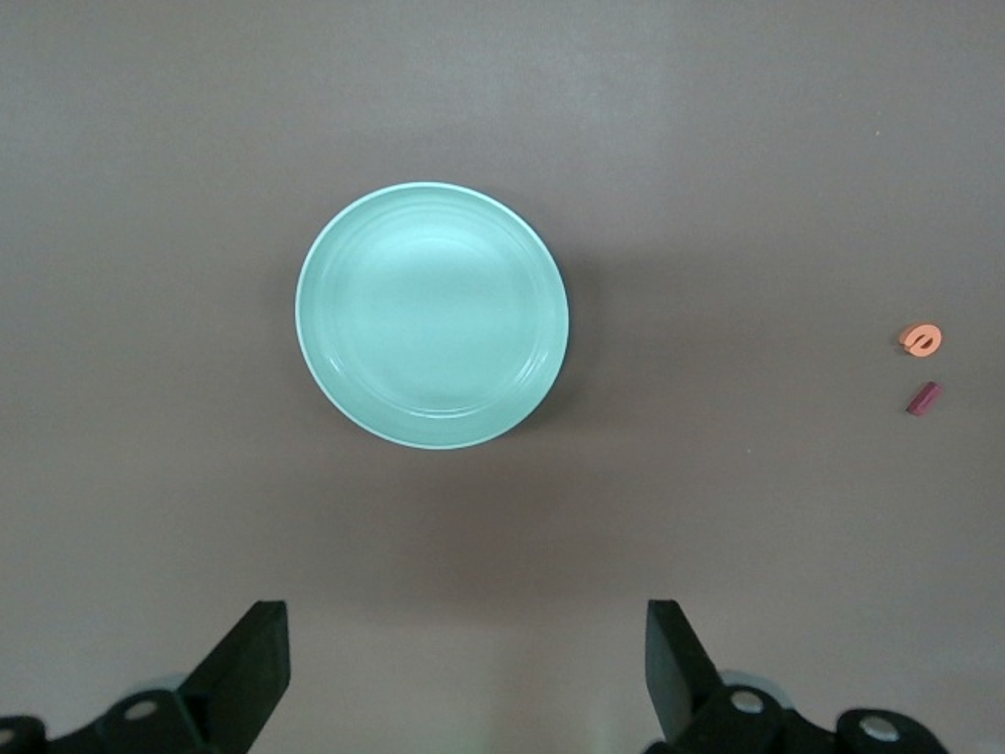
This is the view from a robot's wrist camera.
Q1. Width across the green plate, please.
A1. approximately 196 mm

